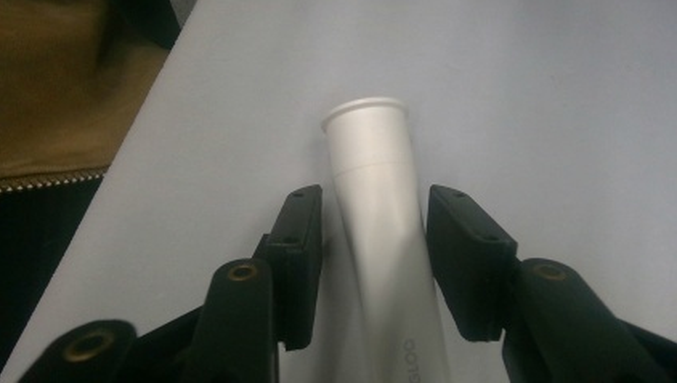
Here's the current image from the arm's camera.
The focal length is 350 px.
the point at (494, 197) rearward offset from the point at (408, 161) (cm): 2
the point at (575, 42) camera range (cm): 13
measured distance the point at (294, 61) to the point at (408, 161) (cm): 6
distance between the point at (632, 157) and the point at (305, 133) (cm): 12
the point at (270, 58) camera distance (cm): 13
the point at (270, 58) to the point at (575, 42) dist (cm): 12
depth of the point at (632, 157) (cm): 12
